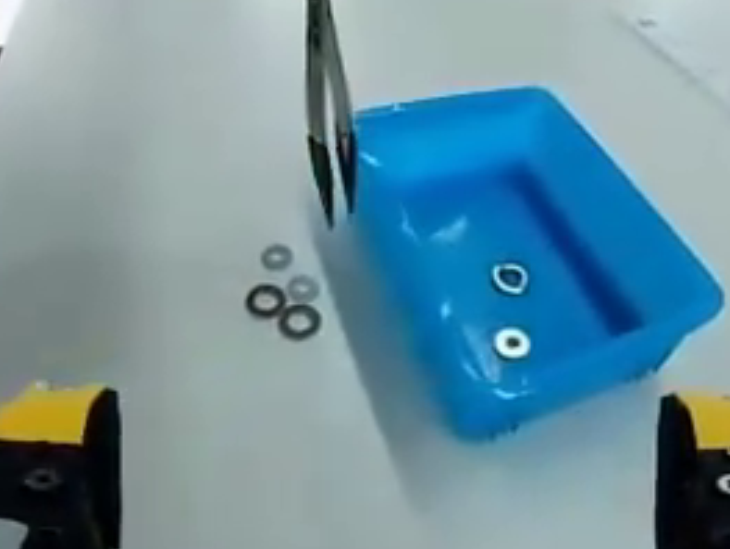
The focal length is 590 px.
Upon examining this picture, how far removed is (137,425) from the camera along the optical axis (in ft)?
0.758

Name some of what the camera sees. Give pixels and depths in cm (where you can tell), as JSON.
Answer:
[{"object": "tweezers", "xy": [328, 112]}, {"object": "loose washers", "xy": [273, 298], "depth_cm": 27.9}, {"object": "container", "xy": [614, 295], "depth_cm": 27.7}]

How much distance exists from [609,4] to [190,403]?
0.536 metres

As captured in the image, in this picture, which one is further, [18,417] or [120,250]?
[120,250]

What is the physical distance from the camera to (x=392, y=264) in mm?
267

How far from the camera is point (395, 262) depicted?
0.262m

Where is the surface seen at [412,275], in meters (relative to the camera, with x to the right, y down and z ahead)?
(0.019, 0.001, 0.241)

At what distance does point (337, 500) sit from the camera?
218 mm

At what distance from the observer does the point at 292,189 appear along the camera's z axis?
0.326m

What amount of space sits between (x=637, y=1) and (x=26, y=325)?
0.617m

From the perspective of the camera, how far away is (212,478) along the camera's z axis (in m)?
0.220

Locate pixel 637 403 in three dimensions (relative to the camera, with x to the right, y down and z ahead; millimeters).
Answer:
(121, 65, 245)

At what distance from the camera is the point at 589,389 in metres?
0.229

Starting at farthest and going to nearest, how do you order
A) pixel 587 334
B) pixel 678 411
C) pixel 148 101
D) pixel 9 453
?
pixel 148 101
pixel 587 334
pixel 678 411
pixel 9 453

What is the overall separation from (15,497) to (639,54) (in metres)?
0.529

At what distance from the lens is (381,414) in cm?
24.3

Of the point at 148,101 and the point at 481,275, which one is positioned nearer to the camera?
the point at 481,275

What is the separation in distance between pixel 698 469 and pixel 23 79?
1.562 ft
